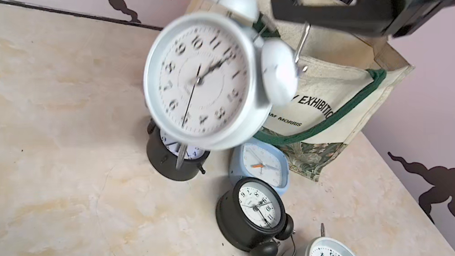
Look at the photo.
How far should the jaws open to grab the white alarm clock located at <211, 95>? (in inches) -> 4.4
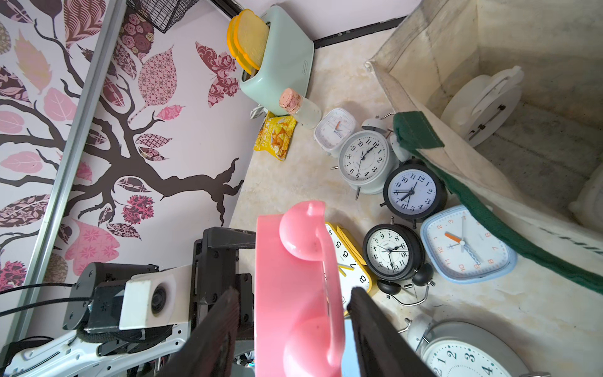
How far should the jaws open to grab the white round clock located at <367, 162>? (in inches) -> 4.2
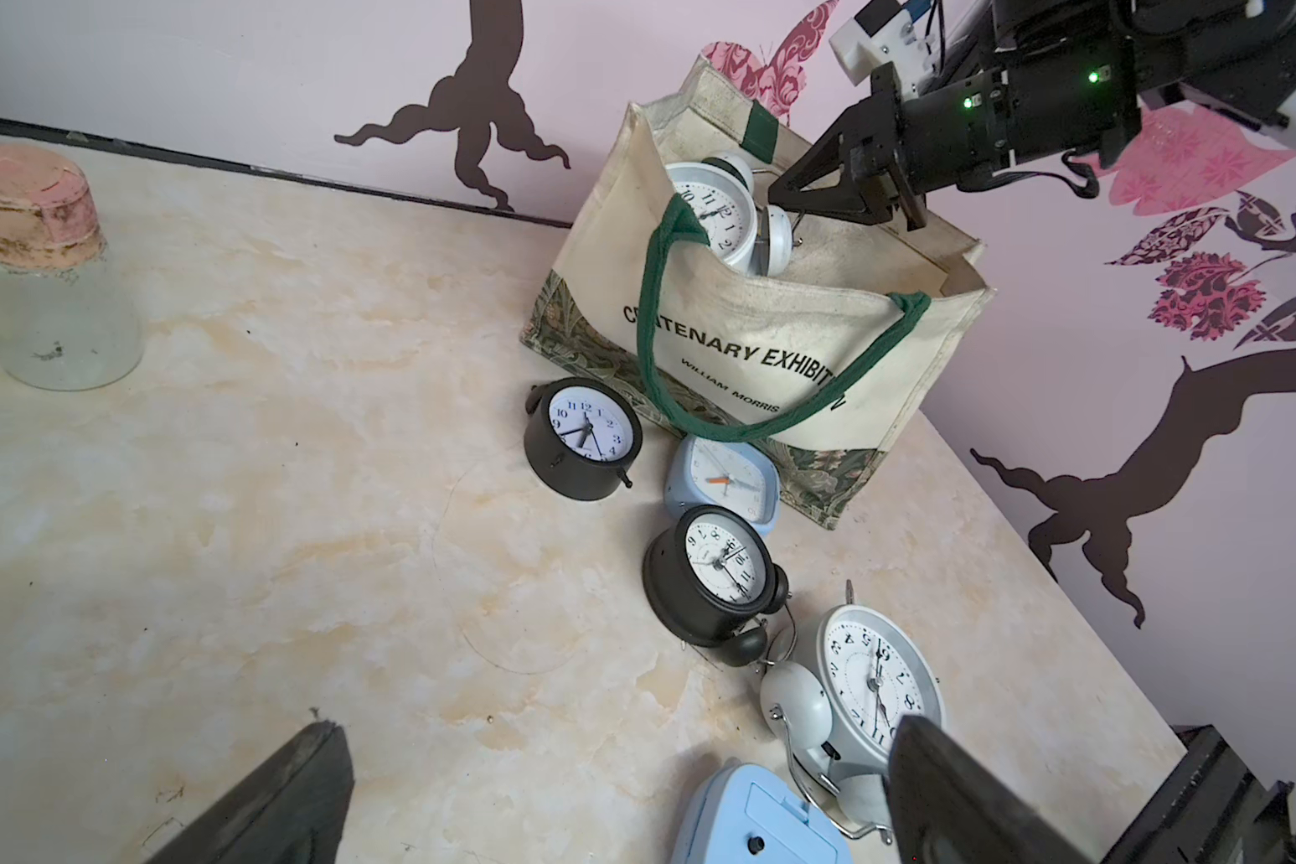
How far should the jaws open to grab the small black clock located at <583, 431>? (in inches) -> 3.6
